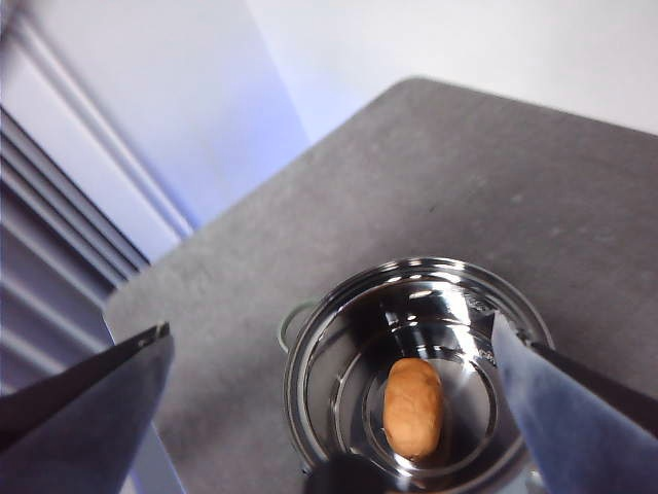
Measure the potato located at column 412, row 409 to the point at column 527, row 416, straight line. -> 31.2 cm.
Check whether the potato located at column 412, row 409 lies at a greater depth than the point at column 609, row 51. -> Nope.
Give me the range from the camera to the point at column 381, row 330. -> 51.2 cm.
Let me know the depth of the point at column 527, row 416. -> 11.3 cm.
